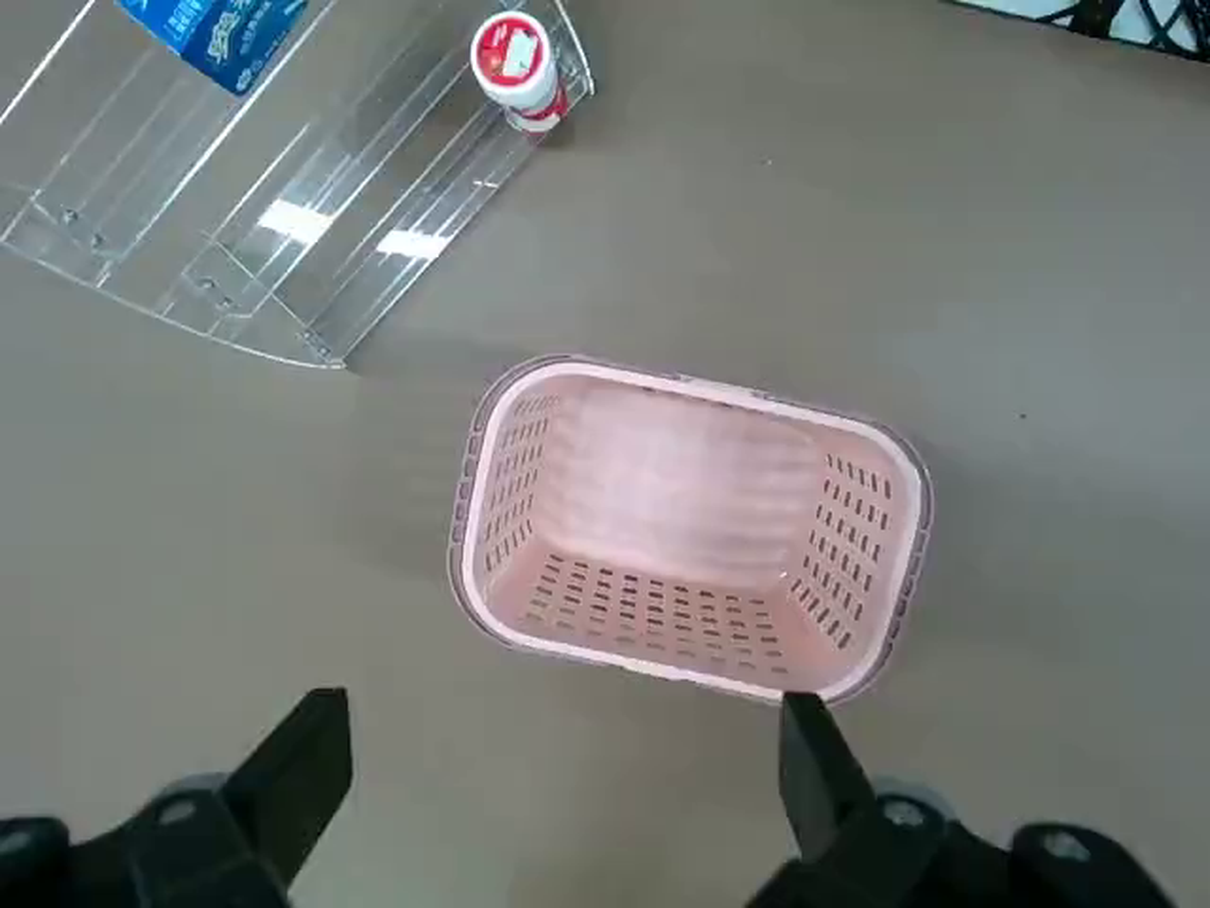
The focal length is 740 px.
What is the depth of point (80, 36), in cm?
60.4
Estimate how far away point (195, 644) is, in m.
0.689
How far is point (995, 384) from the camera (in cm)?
62.0
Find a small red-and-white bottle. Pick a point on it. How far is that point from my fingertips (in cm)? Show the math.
Where the fingertips would meet: pixel (569, 702), depth ≈ 15.6 cm
Small red-and-white bottle: pixel (509, 67), depth ≈ 48.4 cm
Ahead = object depth - fingertip depth = 48.4 - 15.6 = 32.8 cm
Right of the fingertips ≈ -5.7 cm
Down from the fingertips ≈ -31.5 cm
Distance = √(ahead² + right² + down²) = √(32.8² + (-5.7)² + (-31.5)²) = 45.8 cm
